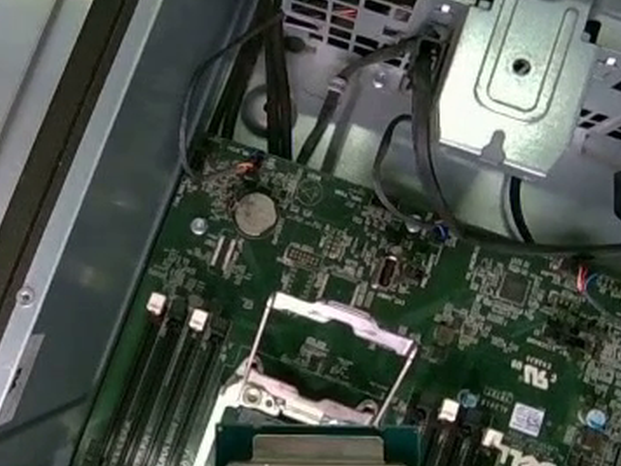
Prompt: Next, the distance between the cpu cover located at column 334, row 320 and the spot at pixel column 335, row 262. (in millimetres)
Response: 27

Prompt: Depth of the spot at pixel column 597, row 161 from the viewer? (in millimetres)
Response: 325

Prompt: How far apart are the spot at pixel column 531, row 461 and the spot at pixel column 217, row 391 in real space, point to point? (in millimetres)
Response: 145

